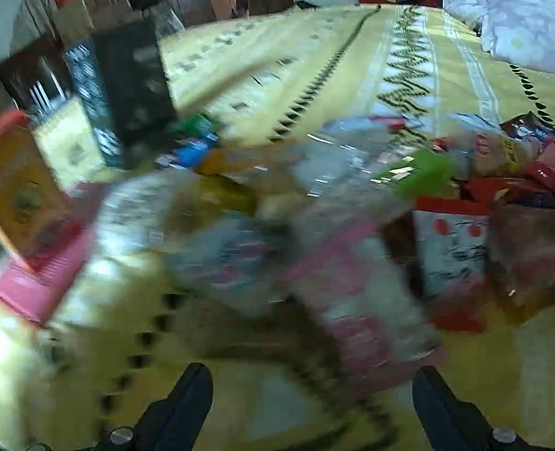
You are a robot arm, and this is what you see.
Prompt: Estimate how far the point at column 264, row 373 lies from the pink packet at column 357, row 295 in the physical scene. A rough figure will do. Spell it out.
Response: seven centimetres

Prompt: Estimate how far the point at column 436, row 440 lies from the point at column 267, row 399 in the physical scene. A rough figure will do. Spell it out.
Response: ten centimetres

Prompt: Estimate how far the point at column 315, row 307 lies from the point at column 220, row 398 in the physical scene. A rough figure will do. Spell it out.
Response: seven centimetres

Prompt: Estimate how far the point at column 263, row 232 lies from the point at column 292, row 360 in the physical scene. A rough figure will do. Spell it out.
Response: seven centimetres

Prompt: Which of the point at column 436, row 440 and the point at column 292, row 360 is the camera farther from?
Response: the point at column 292, row 360

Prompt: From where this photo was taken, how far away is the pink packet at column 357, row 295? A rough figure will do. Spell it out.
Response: fifteen centimetres

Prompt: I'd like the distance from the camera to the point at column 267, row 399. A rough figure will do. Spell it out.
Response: fifteen centimetres

